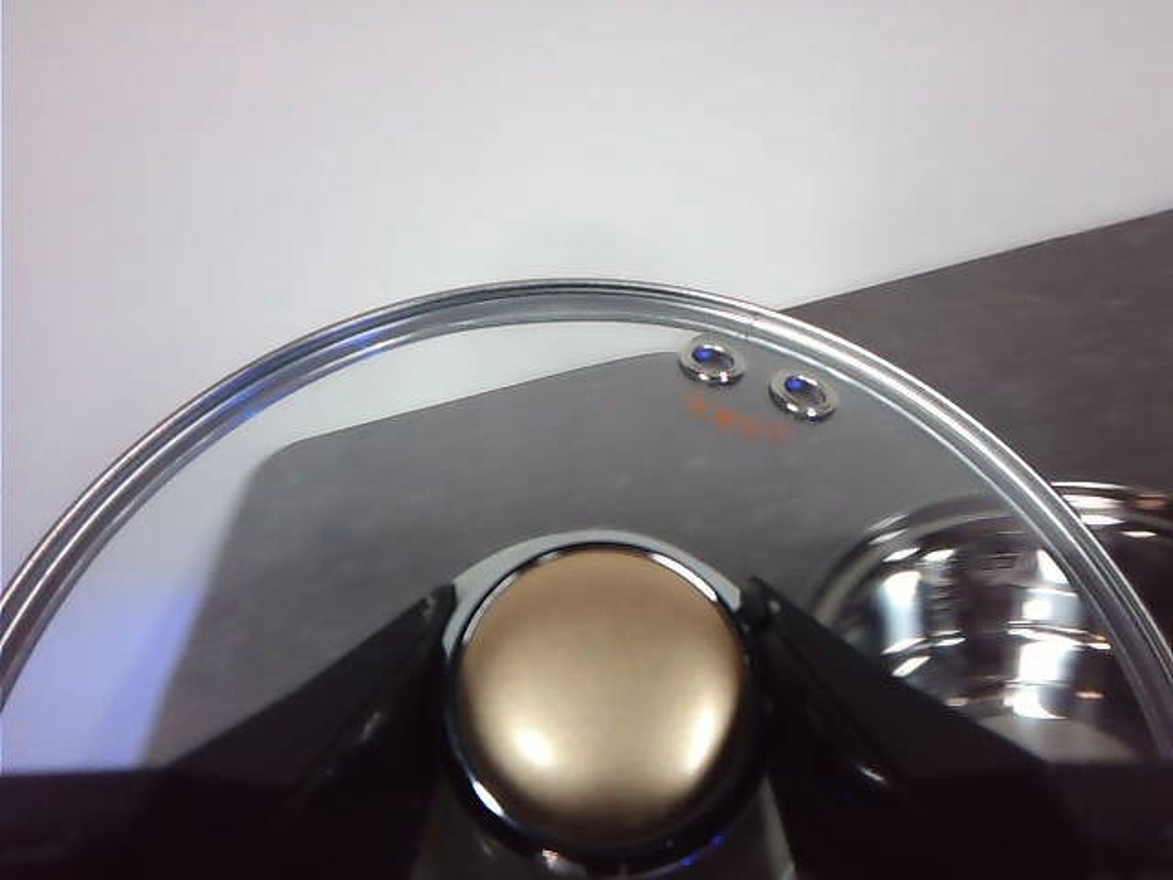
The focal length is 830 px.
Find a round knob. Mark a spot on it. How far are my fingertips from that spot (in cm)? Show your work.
Where the fingertips would meet: at (599, 609), depth ≈ 13.3 cm
Round knob: at (600, 706), depth ≈ 10.2 cm
Ahead = object depth − fingertip depth = 10.2 − 13.3 = -3.1 cm
Right of the fingertips ≈ 0.0 cm
Down from the fingertips ≈ 0.6 cm
Straight-line distance = √(ahead² + right² + down²) = √((-3.1)² + 0.0² + 0.6²) = 3.2 cm
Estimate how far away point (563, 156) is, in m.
0.724
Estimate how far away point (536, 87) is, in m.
0.689
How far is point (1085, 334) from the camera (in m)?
0.719
